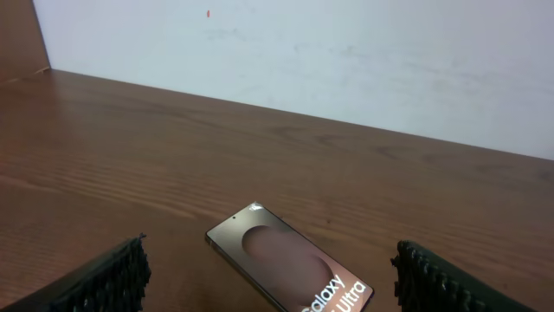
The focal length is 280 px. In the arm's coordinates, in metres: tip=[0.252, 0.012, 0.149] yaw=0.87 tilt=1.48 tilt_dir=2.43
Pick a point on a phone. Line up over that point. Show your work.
Phone: pixel (303, 281)
Where the gripper would land: below the image
Error right in the image ≈ 0.051 m
Error up in the image ≈ 0.106 m
Image right, in the arm's axes = (cos(yaw), sin(yaw)) = (cos(0.87), sin(0.87)) = (0.645, 0.764)
Image up, in the arm's axes = (-sin(yaw), cos(yaw)) = (-0.764, 0.645)
Move = error right × image right + error up × image up = 0.051 × (0.645, 0.764) + 0.106 × (-0.764, 0.645) = (-0.048, 0.107) m
Goal = tip + move = (0.252, 0.012) + (-0.048, 0.107) = (0.204, 0.119) m
Distance to move = √((-0.048)² + 0.107²) = 0.117 m
Lined up to begin with (within 0.02 m)? 0.117 ≥ 0.02, so no
